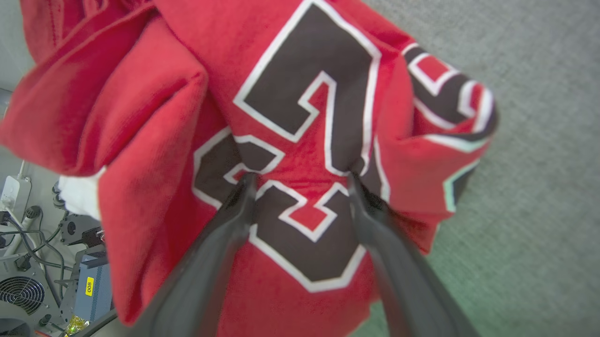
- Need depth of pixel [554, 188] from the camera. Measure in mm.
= 71
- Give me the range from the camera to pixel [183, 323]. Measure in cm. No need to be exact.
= 5
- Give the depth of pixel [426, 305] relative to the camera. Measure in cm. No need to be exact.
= 6
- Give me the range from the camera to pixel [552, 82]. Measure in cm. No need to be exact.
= 7
